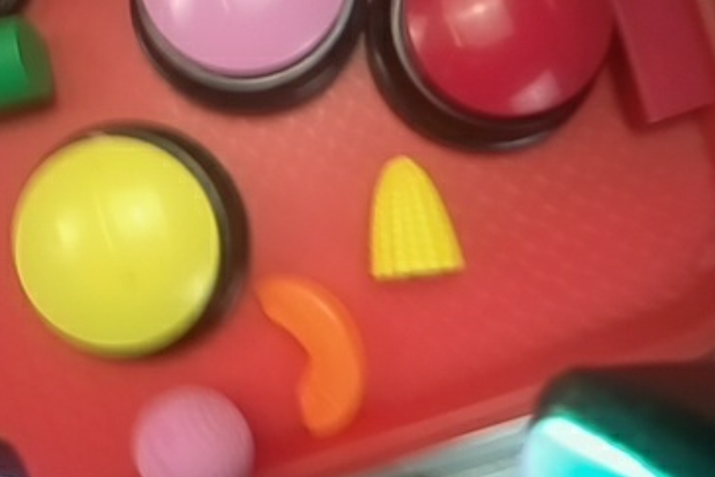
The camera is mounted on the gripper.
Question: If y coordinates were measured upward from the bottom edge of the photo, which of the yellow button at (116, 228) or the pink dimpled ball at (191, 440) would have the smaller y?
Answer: the pink dimpled ball

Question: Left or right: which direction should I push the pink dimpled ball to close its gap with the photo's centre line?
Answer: right

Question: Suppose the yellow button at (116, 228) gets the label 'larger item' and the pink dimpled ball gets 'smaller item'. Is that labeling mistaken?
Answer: no

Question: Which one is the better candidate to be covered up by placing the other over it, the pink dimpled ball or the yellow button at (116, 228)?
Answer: the pink dimpled ball

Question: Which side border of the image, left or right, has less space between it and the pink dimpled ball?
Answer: left

